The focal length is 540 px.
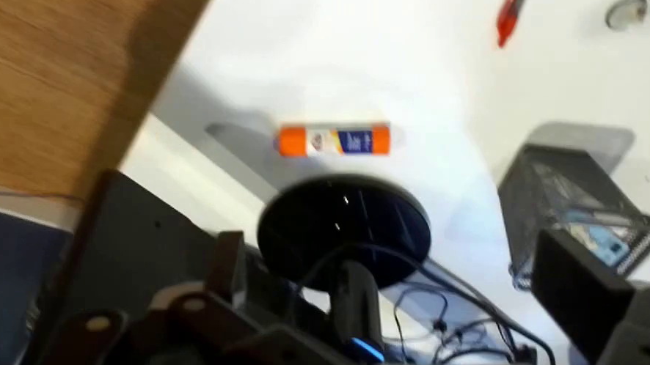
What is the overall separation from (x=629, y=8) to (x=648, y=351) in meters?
0.436

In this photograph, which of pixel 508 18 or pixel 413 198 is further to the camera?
pixel 413 198

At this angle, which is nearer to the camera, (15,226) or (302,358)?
(302,358)

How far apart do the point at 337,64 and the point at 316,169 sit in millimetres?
121

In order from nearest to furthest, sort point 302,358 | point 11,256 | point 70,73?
point 302,358, point 70,73, point 11,256

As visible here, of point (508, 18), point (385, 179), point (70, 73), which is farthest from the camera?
point (70, 73)

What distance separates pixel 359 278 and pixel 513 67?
9.90 inches

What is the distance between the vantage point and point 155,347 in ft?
0.356

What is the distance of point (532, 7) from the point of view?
0.447 metres

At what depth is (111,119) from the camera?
4.736ft

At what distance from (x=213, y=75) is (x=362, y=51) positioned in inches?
5.21

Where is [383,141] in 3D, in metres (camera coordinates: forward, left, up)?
(0.502, -0.053, 0.038)

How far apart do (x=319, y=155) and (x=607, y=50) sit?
10.49 inches

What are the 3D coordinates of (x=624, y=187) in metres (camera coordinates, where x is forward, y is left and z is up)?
(0.586, -0.312, -0.005)

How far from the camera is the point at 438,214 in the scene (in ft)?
1.970

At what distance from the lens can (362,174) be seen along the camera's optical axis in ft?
1.826

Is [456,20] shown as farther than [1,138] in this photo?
No

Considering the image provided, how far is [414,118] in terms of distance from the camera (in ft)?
1.683

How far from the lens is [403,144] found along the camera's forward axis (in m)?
0.532

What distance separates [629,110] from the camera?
20.45 inches

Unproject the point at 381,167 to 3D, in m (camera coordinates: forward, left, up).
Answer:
(0.551, -0.056, 0.015)

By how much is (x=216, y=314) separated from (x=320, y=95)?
39.7cm

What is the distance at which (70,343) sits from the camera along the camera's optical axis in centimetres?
9.8
